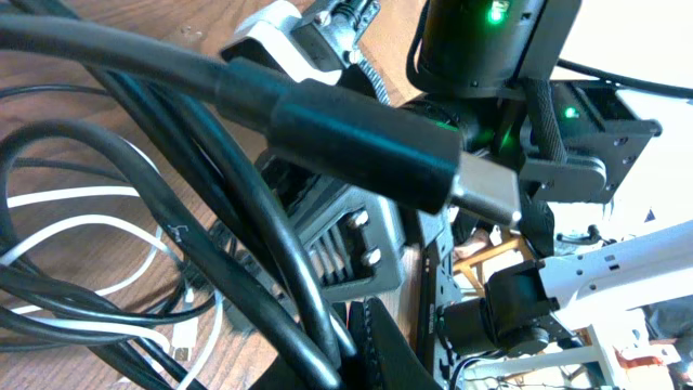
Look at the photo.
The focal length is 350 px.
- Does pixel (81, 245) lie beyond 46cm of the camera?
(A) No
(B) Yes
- (A)
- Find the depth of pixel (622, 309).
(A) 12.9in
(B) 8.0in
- (A)
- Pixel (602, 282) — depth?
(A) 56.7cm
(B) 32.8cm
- (B)
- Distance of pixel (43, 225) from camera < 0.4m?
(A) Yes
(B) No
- (A)
